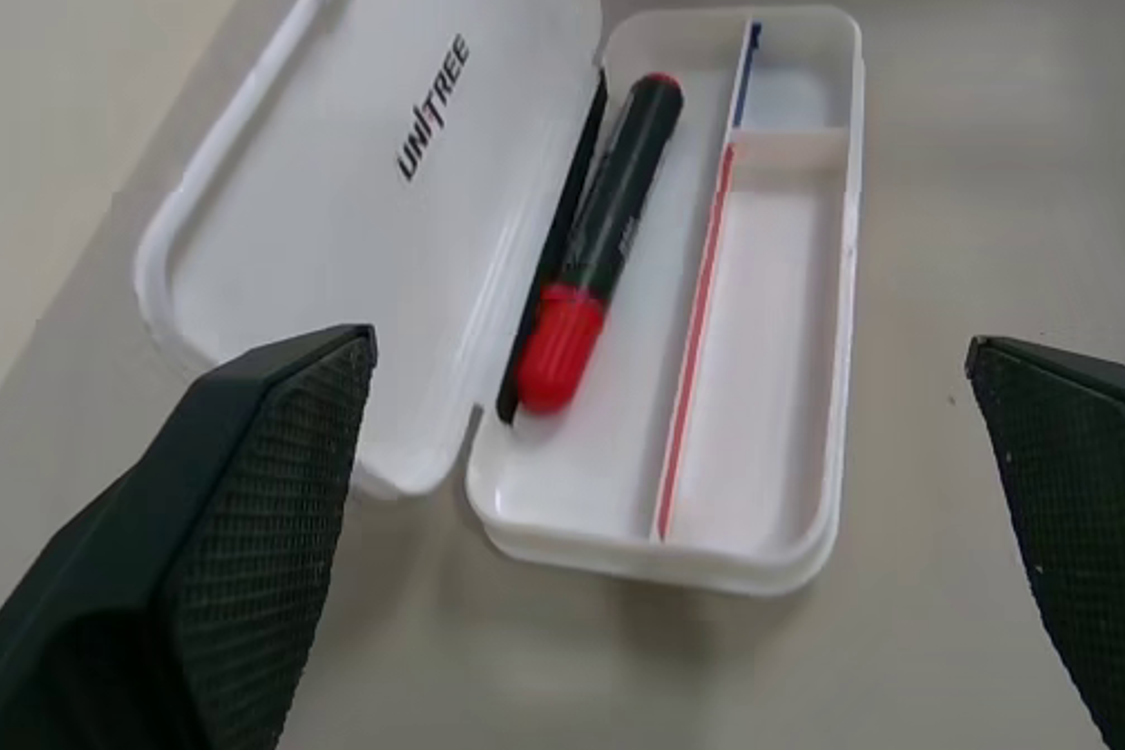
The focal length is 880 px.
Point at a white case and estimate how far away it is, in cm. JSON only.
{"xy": [773, 344], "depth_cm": 23.6}
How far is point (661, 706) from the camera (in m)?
0.193
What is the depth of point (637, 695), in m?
0.196
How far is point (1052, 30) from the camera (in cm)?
28.8
